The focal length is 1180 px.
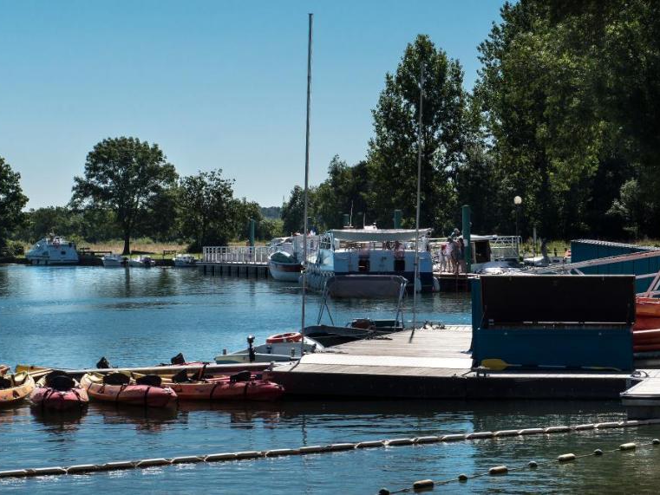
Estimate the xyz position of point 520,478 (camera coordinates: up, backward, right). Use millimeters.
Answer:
(-3151, -16067, 2596)

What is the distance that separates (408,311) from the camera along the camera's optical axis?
2223 inches

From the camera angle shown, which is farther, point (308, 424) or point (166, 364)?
point (166, 364)

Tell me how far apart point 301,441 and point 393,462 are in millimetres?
2980

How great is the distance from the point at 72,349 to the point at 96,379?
1861cm

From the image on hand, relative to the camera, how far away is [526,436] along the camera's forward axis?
19.4m

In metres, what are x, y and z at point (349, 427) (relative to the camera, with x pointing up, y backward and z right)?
(-3.27, -21.36, 0.36)

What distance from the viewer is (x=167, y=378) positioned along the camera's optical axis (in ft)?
85.2

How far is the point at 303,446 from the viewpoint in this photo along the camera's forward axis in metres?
20.1

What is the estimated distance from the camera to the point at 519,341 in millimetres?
22497

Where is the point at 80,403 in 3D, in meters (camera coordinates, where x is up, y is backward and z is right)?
(-3.22, -24.30, -5.16)

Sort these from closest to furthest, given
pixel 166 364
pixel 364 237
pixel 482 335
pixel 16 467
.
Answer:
pixel 16 467
pixel 482 335
pixel 166 364
pixel 364 237

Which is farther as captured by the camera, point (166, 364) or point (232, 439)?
point (166, 364)

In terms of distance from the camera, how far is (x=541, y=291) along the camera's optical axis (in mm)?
22078

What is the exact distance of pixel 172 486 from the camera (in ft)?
55.2

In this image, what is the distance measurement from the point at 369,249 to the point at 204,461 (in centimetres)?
5889

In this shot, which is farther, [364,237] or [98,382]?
[364,237]

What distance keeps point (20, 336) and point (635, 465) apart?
3786cm

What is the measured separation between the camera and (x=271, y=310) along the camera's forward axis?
63665 millimetres

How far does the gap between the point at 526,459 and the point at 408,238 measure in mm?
56143

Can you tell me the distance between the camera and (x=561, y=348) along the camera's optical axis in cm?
2238

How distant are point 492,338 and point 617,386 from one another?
8.35ft

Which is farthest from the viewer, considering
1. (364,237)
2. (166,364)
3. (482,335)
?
(364,237)
